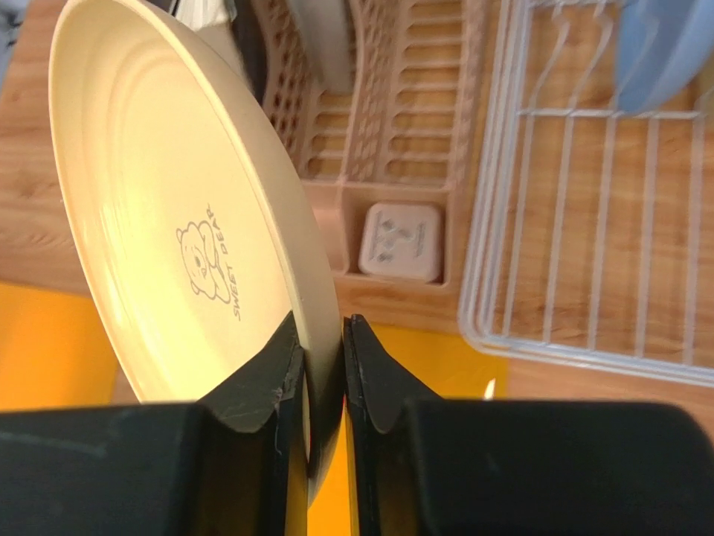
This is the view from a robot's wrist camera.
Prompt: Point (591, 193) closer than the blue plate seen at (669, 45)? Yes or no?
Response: no

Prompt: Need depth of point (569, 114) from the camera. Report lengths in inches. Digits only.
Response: 16.3

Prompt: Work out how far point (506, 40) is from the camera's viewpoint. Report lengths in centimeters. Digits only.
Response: 44.1

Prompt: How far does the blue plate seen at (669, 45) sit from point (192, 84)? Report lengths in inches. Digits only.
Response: 11.0

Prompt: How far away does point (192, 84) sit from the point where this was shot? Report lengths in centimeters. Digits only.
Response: 15.1

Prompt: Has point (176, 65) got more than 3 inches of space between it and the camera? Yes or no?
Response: yes

